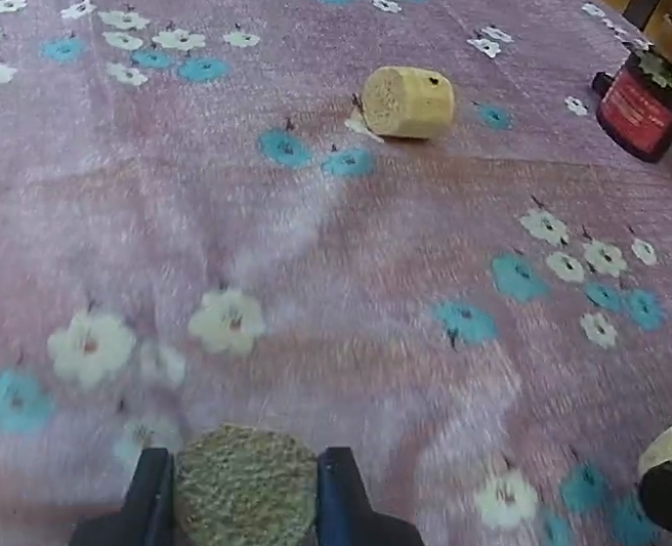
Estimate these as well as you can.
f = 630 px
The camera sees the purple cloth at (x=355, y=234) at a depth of 24.7 centimeters.
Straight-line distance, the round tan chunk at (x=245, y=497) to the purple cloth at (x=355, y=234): 15.2 centimeters.
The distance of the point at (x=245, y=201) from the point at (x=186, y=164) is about 2.9 centimeters.
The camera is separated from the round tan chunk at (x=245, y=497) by 10.8 centimeters.
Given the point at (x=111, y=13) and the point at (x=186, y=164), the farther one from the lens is the point at (x=111, y=13).
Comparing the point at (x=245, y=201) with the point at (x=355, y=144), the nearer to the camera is the point at (x=245, y=201).
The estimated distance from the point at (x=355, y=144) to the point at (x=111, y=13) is 15.6 centimeters.
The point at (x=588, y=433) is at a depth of 22.1 centimeters.
